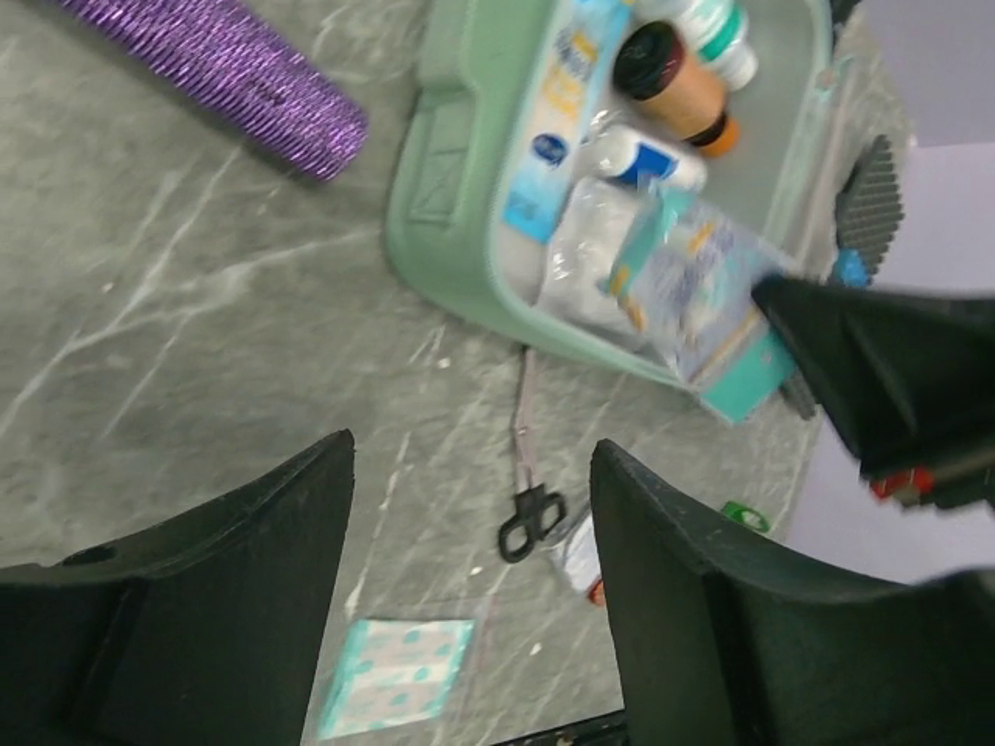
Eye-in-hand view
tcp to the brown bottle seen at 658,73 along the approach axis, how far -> That'd be 0.269 m.
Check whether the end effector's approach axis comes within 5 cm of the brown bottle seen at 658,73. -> No
